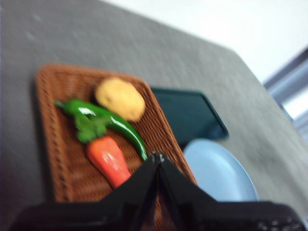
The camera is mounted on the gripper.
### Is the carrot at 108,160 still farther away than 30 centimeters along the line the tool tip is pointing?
No.

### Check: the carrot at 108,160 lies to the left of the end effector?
Yes.

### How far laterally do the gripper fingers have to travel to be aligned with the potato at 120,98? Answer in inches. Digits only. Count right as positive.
-2

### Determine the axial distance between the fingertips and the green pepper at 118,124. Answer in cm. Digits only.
21

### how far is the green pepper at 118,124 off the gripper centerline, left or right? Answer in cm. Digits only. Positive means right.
-6

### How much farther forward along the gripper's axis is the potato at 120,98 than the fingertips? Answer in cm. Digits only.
22

